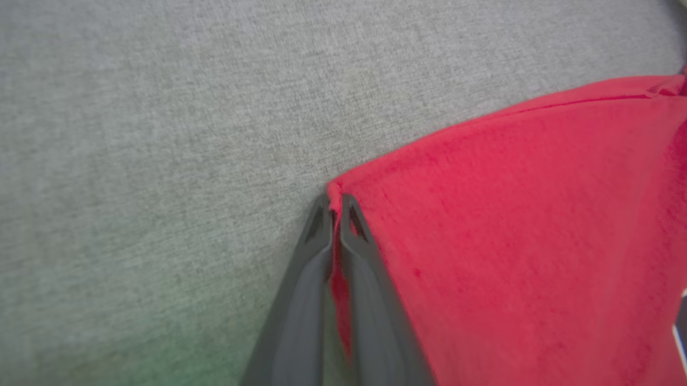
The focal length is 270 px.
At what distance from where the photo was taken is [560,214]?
0.11 m

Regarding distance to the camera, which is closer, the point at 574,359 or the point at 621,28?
the point at 574,359

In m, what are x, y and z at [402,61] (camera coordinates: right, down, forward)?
(0.023, -0.051, 0.100)

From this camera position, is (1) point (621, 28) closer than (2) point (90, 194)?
No

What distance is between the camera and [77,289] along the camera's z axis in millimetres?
73

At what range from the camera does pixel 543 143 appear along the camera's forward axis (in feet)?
0.36

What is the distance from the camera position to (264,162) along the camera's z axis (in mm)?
86

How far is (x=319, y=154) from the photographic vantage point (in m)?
0.09

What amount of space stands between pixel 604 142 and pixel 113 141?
19.6cm

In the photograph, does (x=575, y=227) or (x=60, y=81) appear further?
(x=575, y=227)

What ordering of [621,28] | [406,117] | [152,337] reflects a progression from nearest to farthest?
1. [152,337]
2. [406,117]
3. [621,28]

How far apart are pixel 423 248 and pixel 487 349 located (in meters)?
0.04

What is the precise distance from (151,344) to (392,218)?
83 mm

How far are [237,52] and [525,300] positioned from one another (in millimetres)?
140

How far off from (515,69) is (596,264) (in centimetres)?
8.8

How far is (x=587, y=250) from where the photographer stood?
0.11 m

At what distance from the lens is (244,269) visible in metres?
0.08

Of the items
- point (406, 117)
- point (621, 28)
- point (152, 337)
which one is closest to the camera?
point (152, 337)

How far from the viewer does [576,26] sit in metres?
0.12

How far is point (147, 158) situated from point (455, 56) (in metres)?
0.12

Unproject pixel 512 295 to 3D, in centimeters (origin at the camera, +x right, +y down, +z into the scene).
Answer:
(6.3, 3.9, 9.8)

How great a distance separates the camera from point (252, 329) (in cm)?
7.9

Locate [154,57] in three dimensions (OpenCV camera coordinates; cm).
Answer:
(-6.4, -4.6, 8.5)
